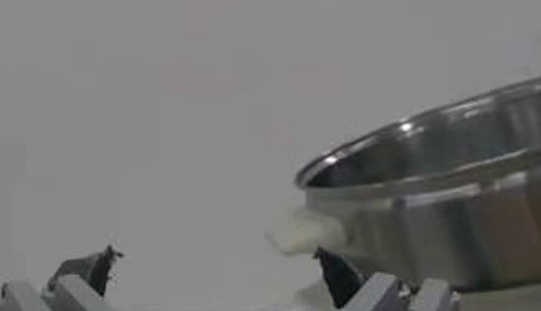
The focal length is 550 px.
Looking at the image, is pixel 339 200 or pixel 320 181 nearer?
pixel 339 200

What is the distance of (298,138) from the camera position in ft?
2.548

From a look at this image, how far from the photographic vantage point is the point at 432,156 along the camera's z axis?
0.535 meters

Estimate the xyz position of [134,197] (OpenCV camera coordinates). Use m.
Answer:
(-0.179, 0.055, 0.701)

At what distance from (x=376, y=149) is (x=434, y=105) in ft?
1.205

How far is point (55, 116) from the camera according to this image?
659 mm

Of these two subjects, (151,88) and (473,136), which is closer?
(473,136)

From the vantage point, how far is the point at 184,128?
0.717 m

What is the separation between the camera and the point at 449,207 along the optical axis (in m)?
0.320

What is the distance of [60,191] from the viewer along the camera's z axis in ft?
2.195

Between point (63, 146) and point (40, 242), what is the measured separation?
0.127m

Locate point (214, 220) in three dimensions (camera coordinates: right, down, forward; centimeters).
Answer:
(-7.8, 8.8, 73.9)

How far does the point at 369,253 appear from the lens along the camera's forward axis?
0.353 meters

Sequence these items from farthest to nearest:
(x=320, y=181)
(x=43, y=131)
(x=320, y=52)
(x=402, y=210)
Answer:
1. (x=320, y=52)
2. (x=43, y=131)
3. (x=320, y=181)
4. (x=402, y=210)

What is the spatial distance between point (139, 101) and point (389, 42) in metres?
0.378

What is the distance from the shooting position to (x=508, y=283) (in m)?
0.321

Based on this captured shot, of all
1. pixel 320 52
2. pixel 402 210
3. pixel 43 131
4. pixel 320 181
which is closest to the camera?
pixel 402 210

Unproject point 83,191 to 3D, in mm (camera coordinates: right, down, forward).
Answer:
(-241, 46, 678)

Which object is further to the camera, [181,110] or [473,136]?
[181,110]

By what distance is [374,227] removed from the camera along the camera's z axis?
34.4 cm

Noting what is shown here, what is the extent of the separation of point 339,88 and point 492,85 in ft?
0.848

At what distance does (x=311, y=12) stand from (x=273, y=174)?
233mm

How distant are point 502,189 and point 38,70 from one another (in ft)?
1.796
